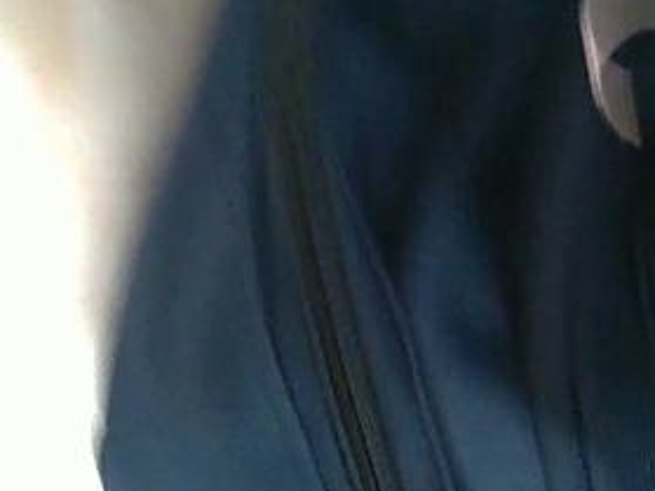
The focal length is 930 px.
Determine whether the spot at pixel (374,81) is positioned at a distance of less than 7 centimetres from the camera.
No.
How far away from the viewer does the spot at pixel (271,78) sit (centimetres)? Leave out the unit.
16.0
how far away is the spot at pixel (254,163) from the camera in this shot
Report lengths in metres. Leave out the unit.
0.165
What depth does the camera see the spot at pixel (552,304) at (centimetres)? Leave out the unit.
16.9
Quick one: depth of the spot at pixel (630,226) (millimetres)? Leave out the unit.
163
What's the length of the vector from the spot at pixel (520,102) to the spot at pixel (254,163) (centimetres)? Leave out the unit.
4.8
